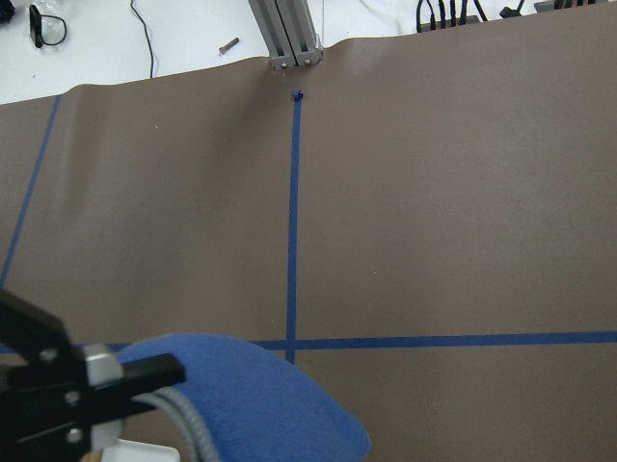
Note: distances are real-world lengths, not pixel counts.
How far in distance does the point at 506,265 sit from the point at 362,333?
0.519 ft

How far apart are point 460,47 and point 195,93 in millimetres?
364

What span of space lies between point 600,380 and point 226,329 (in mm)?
359

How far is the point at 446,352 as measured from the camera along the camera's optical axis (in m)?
0.42

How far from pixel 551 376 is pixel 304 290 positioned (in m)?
0.25

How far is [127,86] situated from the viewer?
68.1 cm

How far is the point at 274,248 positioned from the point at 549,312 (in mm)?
287

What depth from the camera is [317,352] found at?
453 millimetres

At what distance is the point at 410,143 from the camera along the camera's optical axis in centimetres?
52.3

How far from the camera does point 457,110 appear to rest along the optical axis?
0.53 meters

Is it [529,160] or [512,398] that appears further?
[529,160]

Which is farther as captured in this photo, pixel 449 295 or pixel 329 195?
pixel 329 195

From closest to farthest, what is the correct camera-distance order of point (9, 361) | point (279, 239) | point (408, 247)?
point (408, 247) → point (279, 239) → point (9, 361)

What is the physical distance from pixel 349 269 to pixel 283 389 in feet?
0.84

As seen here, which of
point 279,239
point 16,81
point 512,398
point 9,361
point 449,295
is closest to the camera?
point 512,398

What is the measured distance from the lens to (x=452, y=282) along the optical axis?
17.69 inches

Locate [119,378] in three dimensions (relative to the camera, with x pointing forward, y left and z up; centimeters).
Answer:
(17.7, 7.6, -5.9)

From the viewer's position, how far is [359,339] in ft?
1.47

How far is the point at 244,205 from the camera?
54.4cm

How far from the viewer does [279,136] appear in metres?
0.57

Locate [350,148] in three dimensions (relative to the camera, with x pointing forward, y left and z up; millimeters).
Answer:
(541, -49, 98)

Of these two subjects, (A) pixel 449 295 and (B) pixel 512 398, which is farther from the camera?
(A) pixel 449 295

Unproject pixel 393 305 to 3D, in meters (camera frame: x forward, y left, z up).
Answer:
(0.454, -0.086, -0.078)
